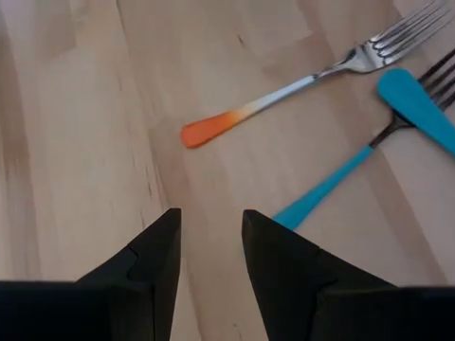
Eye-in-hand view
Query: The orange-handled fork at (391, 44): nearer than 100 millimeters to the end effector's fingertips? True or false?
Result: false
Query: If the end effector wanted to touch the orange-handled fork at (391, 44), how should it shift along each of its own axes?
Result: 117 millimeters to the right, 67 millimeters up, 111 millimeters forward
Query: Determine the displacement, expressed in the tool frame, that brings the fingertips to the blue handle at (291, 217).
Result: 52 millimeters to the right, 33 millimeters down, 70 millimeters forward
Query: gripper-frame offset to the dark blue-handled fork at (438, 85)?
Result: 136 millimeters to the right, 43 millimeters up, 89 millimeters forward
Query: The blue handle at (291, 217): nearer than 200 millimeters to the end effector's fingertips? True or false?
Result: true
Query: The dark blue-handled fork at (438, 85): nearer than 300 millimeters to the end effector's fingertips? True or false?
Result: true
